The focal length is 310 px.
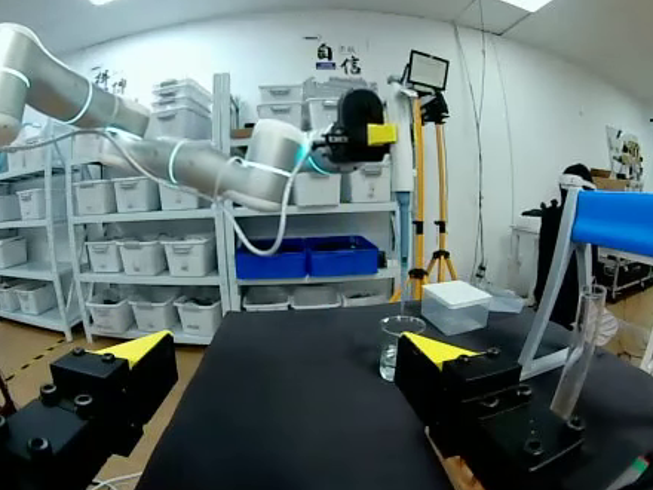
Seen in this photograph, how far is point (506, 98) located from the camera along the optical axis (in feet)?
7.901

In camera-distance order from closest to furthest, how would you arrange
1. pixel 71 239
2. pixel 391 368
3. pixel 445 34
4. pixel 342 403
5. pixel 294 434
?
pixel 294 434 → pixel 342 403 → pixel 391 368 → pixel 71 239 → pixel 445 34

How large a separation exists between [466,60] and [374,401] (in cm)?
295.8

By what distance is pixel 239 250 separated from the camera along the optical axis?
1.970 meters

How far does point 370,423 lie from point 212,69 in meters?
2.578

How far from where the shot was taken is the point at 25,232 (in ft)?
6.722

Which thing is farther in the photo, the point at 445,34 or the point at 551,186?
the point at 551,186

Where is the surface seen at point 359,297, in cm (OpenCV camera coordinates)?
(24.2, 37.6, 221.5)

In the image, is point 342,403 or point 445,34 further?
point 445,34

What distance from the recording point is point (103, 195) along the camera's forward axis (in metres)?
1.686

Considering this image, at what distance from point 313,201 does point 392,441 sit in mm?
1562

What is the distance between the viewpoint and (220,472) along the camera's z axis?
24.0 cm

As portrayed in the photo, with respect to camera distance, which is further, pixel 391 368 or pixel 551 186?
pixel 551 186

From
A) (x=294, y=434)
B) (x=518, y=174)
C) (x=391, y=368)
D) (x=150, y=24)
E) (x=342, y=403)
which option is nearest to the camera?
(x=294, y=434)

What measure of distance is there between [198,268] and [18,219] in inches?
77.55

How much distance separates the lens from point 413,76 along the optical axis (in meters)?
1.538

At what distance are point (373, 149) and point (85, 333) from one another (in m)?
2.626

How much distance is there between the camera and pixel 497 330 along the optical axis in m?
0.534

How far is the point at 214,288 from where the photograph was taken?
85.52 inches

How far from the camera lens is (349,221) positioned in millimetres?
2413

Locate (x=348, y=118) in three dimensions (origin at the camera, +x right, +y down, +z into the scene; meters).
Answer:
(0.035, -0.187, 0.438)

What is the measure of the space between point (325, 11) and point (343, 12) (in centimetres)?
15.4

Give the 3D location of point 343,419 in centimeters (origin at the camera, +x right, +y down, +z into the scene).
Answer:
(2.6, 21.2, 34.0)
